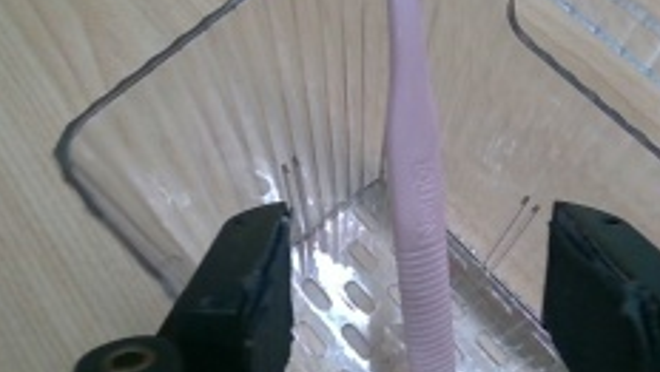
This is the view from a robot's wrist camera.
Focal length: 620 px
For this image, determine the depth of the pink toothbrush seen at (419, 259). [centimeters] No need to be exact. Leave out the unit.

14

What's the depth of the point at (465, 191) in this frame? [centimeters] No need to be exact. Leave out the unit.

19

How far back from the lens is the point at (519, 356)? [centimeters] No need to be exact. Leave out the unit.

19

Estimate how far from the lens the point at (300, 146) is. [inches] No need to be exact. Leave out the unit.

6

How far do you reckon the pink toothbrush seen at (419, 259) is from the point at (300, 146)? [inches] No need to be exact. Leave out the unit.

2

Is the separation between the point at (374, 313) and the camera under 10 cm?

no

